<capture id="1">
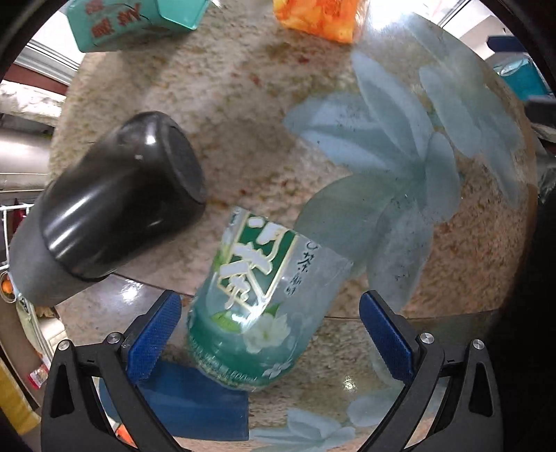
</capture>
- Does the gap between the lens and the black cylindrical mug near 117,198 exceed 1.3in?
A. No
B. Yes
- B.
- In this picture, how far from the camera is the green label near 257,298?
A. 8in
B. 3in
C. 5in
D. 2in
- B.
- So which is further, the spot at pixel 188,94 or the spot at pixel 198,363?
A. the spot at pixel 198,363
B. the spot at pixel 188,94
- B.
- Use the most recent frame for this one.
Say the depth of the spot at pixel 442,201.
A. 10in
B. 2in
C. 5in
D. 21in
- C.
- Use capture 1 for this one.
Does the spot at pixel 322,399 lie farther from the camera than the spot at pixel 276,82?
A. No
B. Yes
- B.
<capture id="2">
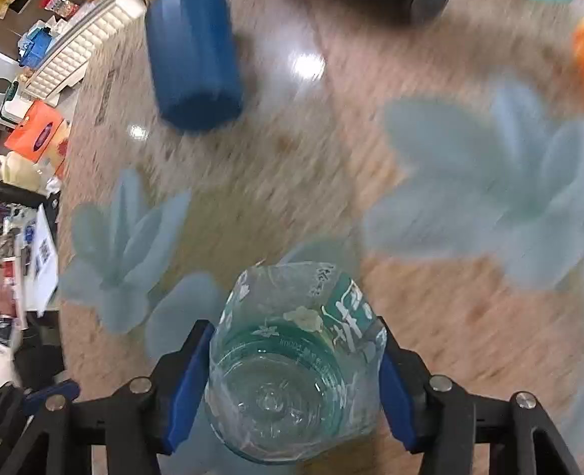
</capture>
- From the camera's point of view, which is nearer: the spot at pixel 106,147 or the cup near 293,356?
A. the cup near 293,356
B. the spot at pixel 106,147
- A.
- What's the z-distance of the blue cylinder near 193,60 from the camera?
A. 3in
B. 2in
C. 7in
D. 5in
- C.
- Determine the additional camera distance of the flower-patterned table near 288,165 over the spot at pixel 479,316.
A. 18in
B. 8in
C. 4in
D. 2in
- D.
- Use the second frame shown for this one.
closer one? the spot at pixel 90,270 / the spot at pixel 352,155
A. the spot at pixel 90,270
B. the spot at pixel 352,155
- B.
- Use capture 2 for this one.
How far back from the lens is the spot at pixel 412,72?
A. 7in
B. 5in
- A.
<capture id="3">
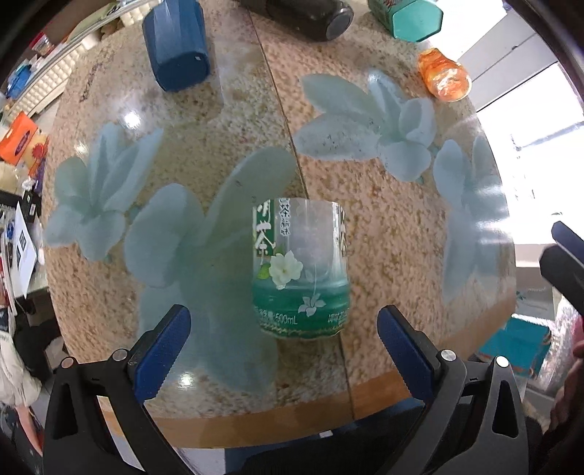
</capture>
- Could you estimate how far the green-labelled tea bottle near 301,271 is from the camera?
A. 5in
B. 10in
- A.
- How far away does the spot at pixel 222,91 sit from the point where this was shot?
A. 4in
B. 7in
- B.
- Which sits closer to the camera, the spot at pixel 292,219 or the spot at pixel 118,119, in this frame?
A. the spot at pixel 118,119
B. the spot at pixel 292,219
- B.
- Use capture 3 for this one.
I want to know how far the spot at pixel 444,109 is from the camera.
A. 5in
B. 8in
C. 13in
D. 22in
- B.
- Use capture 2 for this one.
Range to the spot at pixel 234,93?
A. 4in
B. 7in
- B.
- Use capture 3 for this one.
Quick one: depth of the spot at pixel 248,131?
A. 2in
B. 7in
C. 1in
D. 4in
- B.
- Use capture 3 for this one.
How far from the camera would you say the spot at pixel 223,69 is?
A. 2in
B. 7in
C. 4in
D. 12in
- B.
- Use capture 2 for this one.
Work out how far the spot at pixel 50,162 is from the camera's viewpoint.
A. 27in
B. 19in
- A.
